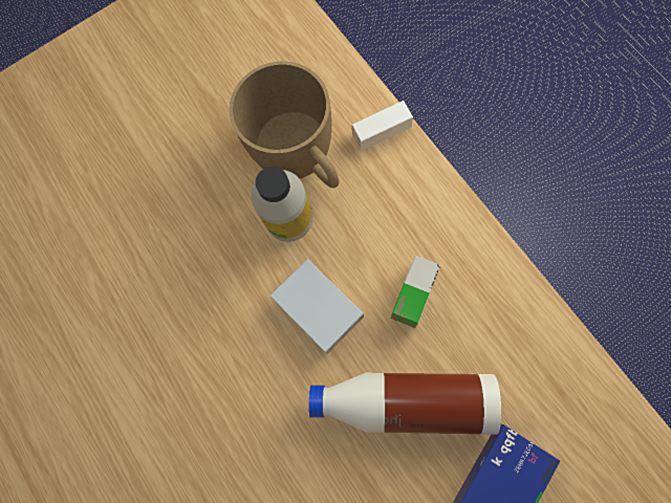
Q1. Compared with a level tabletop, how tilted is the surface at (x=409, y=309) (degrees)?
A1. Roughly 0 deg.

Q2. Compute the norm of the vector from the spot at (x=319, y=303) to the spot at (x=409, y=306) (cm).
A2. Roughly 8.9 centimetres.

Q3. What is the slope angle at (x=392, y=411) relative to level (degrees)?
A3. Roughly 16 deg.

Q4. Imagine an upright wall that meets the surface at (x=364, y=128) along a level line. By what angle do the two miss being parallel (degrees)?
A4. Roughly 90 deg.

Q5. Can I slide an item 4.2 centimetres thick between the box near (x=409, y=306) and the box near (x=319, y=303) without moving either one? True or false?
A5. False.

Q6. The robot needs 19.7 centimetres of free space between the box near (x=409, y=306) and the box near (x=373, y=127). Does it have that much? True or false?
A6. False.

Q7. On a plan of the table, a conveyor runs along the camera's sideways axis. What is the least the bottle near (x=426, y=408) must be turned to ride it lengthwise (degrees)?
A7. Roughly 1 deg.

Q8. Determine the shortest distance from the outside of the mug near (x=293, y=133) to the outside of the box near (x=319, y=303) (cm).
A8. Roughly 7.7 centimetres.

